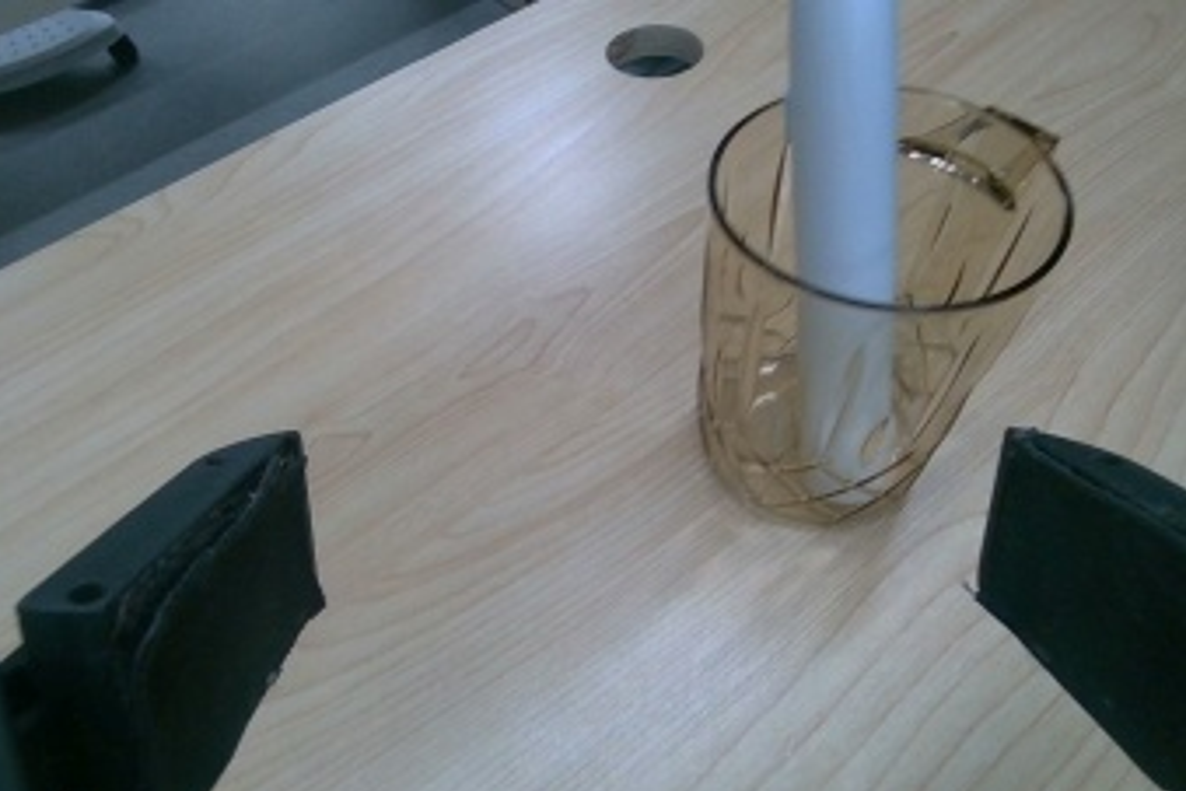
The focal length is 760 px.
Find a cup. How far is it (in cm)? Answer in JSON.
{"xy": [872, 351], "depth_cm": 15.8}
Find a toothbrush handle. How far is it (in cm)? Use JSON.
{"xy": [844, 190], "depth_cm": 17.8}
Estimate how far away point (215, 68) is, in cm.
153.0
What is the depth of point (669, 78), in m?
0.37
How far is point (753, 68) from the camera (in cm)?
37.0
